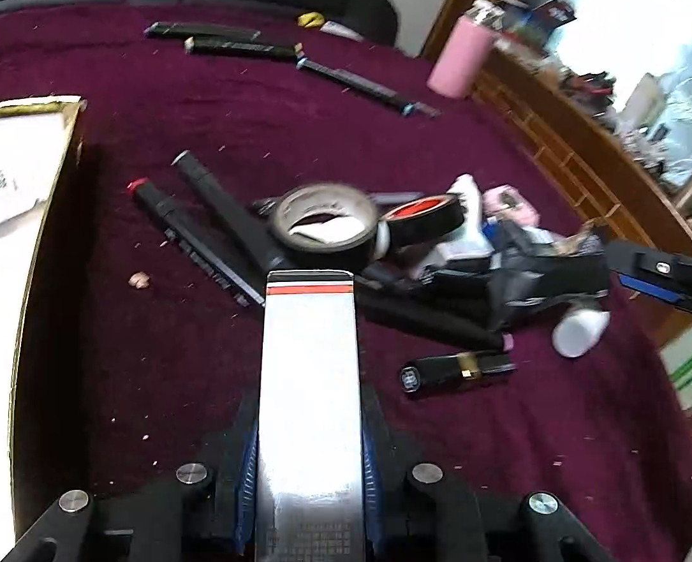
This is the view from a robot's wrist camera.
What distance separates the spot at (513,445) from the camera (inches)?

7.7 inches

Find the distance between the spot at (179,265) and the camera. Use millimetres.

189 millimetres

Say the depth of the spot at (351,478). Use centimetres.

8.9 centimetres

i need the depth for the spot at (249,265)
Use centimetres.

19.0 centimetres

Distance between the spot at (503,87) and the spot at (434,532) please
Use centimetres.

136.1 centimetres

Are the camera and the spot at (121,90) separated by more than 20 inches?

no

